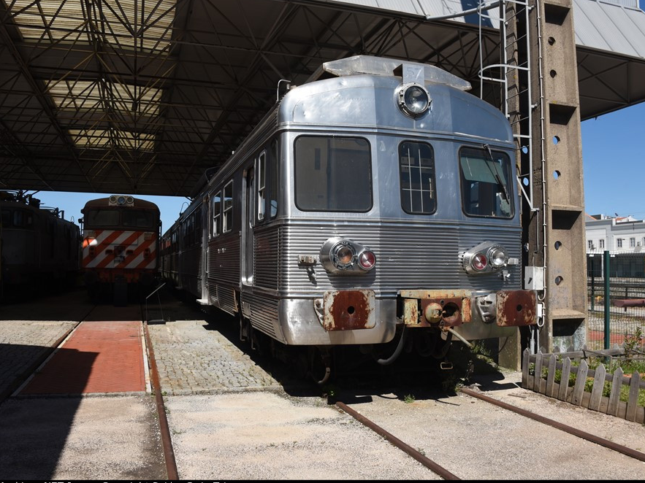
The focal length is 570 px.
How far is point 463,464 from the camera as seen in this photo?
425 centimetres

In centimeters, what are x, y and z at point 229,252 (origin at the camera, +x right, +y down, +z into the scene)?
(-141, 16, 866)

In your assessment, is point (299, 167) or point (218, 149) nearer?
point (299, 167)

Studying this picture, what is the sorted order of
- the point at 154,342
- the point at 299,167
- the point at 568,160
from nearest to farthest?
the point at 299,167
the point at 568,160
the point at 154,342

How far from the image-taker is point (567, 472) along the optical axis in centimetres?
407

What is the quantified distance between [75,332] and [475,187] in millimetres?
8188

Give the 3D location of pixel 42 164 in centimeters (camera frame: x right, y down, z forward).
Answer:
(-1433, -394, 2937)

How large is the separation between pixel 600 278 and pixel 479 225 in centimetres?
2254

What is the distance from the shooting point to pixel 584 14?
13.4 m

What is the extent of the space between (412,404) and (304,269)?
1.87 metres

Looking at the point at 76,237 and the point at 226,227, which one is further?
the point at 76,237

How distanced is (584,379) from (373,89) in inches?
146

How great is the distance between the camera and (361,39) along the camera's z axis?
46.3 ft

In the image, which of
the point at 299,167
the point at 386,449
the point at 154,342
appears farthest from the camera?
the point at 154,342

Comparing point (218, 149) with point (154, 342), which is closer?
point (154, 342)

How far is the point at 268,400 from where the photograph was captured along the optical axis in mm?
6225

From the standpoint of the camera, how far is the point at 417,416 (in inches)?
221

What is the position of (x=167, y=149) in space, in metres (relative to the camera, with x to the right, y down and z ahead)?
(-7.39, -4.41, 27.41)

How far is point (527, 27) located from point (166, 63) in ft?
41.4

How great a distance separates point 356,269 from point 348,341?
710mm

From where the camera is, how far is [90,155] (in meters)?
28.4

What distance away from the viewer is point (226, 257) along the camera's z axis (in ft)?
29.0

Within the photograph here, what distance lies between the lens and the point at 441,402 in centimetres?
617
